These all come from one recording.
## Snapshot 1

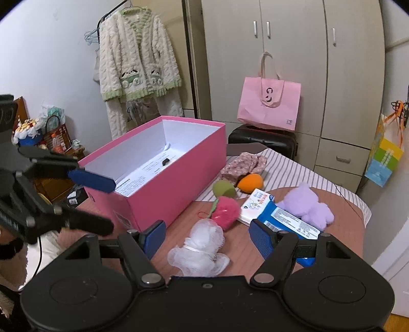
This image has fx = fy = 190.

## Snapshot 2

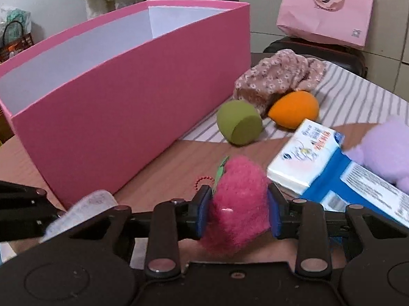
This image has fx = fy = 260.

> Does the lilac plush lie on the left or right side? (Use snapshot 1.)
Right
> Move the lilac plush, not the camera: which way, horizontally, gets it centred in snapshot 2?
Left
